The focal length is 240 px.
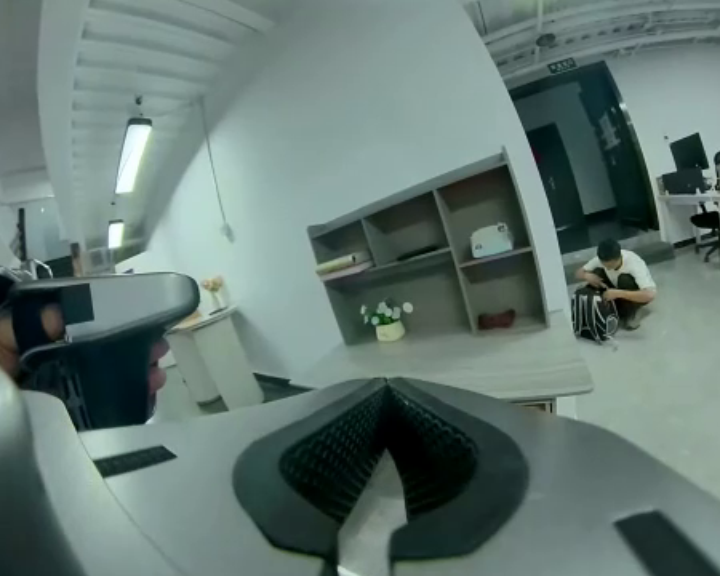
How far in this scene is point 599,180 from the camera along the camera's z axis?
2.219 metres

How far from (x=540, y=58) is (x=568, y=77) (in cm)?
113.5

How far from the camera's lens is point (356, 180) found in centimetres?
99.4

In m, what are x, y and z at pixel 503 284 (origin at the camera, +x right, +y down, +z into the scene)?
(0.520, -0.004, 0.790)

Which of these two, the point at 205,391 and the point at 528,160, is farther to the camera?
the point at 205,391

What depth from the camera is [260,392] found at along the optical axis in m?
1.722

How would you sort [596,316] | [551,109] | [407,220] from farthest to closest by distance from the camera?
[551,109]
[596,316]
[407,220]

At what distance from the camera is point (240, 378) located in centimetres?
165.4

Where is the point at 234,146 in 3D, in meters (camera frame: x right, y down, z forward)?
(-0.890, -0.934, 1.418)

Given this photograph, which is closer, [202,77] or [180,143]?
[202,77]

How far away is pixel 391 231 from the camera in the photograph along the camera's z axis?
0.986 metres

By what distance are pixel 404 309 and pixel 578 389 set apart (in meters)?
0.748

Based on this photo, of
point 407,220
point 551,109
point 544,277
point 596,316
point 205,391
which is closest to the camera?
point 544,277

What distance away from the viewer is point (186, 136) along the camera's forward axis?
1815 millimetres

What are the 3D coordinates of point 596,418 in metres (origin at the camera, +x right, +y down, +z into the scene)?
(1.104, 0.690, 0.793)

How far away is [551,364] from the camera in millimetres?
484

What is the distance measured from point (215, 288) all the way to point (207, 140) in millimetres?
1226

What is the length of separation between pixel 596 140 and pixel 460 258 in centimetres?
374.5

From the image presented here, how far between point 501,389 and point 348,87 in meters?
1.265

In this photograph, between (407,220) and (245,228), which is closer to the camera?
(407,220)

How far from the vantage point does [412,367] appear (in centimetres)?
77.2

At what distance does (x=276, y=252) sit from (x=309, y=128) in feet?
2.390

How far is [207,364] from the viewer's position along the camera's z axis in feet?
5.014
